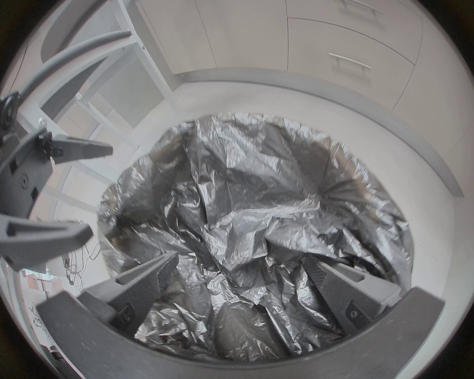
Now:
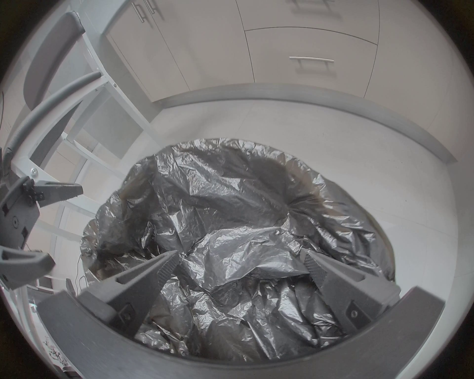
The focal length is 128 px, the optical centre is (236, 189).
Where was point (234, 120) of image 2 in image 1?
[260, 104]
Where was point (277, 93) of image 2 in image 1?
[308, 86]
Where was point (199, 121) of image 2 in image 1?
[222, 100]
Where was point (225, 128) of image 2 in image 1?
[250, 111]
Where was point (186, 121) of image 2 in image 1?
[208, 98]
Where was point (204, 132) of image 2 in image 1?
[227, 111]
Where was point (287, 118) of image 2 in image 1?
[315, 113]
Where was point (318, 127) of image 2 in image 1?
[343, 128]
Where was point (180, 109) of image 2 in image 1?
[202, 85]
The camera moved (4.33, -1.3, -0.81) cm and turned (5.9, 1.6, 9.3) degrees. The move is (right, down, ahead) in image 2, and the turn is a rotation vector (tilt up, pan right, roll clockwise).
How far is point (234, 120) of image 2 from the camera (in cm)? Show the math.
Match in image 1: (260, 104)
Lens distortion: too large to triangulate
Depth ≈ 53.6 cm
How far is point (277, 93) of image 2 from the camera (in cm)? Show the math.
Match in image 1: (308, 86)
Lens distortion: too large to triangulate
Depth ≈ 50.4 cm
